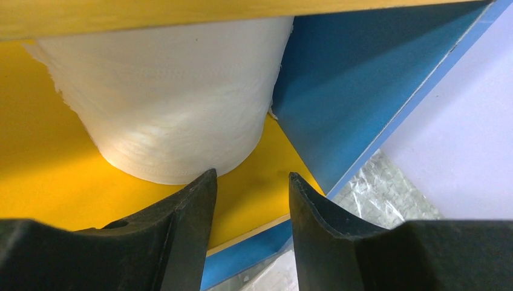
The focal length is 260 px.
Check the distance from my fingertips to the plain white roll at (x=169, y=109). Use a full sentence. Distance from the claw tips to the plain white roll at (x=169, y=109) is estimated at 63 mm.
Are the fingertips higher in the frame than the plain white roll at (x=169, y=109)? No.
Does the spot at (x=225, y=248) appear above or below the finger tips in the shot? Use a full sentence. The spot at (x=225, y=248) appears below the finger tips in the shot.
